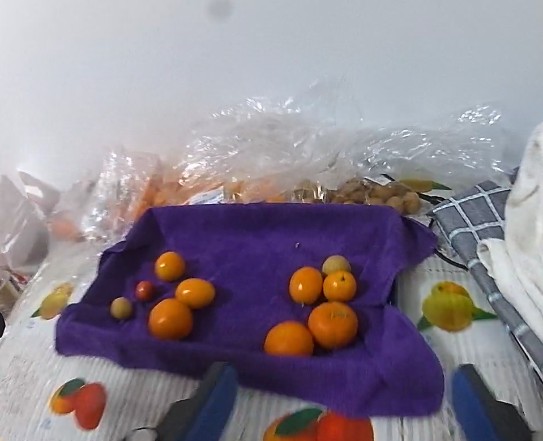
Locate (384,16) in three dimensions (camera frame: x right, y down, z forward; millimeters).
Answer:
(127, -270, 379)

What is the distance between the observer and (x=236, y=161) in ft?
1.533

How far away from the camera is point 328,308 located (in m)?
0.277

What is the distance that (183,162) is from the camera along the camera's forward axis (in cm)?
48.1

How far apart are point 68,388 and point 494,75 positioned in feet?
2.094

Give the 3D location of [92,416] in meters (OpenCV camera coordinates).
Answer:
(-0.182, 0.173, 0.265)

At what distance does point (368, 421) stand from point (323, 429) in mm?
35

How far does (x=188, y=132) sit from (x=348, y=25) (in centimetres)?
27.0

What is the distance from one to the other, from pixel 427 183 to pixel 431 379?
26.5 centimetres

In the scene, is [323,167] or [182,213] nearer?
[323,167]

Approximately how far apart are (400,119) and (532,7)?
26.1cm

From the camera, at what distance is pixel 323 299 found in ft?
1.048

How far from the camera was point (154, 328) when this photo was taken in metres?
0.302

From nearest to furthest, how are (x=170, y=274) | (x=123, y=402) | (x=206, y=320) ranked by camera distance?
(x=123, y=402), (x=206, y=320), (x=170, y=274)

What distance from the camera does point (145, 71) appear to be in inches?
19.44

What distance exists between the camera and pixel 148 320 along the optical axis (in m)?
0.345

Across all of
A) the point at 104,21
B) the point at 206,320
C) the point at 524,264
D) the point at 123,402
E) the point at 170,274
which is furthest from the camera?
the point at 104,21

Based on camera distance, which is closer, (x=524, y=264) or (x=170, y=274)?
(x=524, y=264)

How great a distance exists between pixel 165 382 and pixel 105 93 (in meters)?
0.477

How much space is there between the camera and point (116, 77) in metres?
0.507

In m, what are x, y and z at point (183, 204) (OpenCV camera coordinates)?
(-0.121, -0.025, 0.473)

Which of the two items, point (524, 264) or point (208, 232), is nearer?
point (524, 264)

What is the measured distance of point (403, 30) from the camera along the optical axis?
38.3cm
